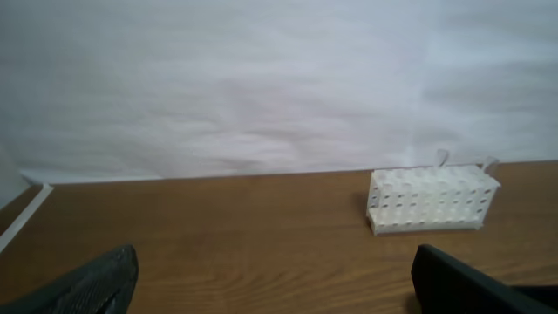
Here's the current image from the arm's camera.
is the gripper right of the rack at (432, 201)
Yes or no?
no
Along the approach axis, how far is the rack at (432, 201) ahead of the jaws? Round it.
Around 30 centimetres forward.
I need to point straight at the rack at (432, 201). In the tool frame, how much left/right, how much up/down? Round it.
Go 24 centimetres right and 18 centimetres down.
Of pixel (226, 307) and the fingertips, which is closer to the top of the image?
The fingertips are closer to the top edge than pixel (226, 307).
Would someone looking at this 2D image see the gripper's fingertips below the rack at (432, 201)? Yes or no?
Yes.
